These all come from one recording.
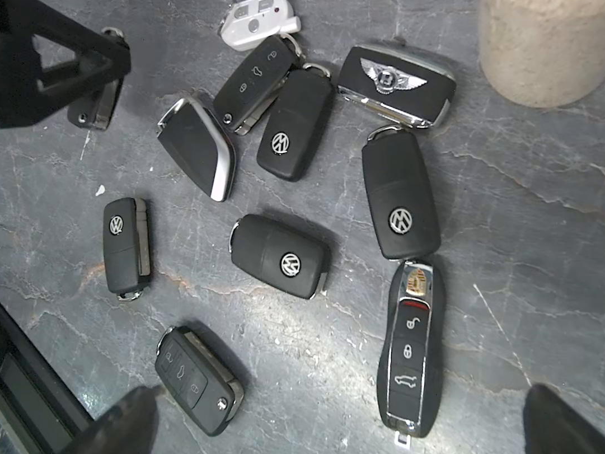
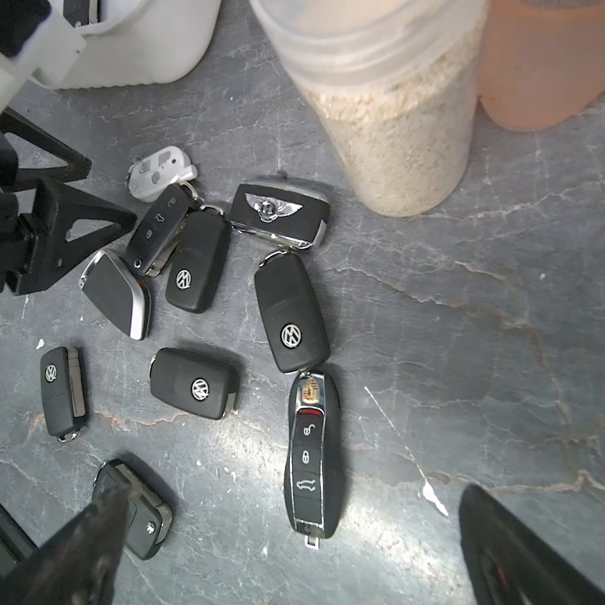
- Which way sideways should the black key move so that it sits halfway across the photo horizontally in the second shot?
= right
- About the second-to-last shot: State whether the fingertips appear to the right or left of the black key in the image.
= left
